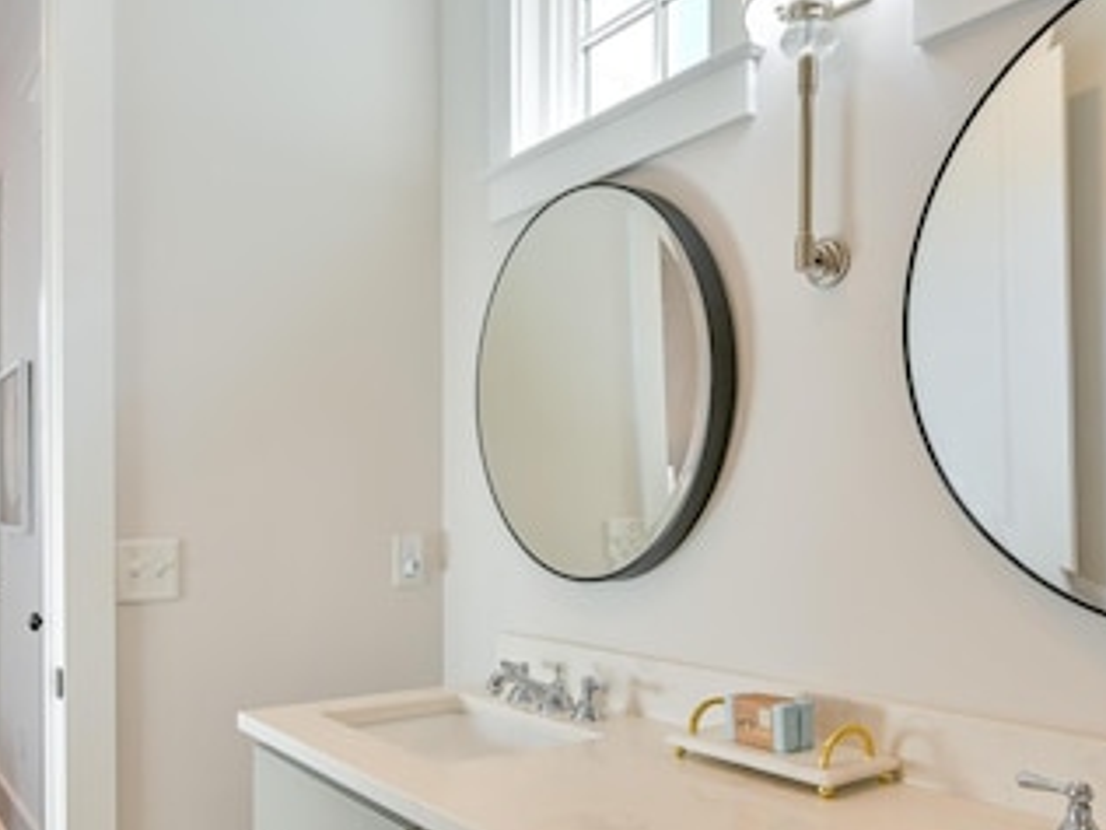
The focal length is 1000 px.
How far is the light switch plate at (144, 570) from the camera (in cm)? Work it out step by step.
Opposite edges: (115, 570), (182, 570)
True size ≈ 12.9 cm
Size in the image = 182 − 115 = 67 px
Distance from the camera = focal length × true size ÷ size in the image = 1000 × 12.9 ÷ 67 = 192.5 cm
